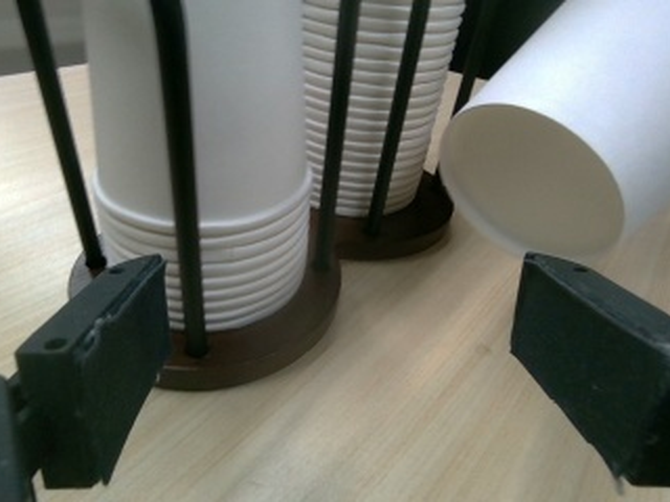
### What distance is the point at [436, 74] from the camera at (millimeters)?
199 mm

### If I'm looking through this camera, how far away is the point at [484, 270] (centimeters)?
22.4 cm

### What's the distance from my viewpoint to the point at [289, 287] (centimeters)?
16.7 cm

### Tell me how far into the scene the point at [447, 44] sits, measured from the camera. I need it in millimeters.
196 mm

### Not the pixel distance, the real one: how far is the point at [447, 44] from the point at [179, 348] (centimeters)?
16.3 cm

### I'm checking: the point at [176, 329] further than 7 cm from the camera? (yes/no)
yes

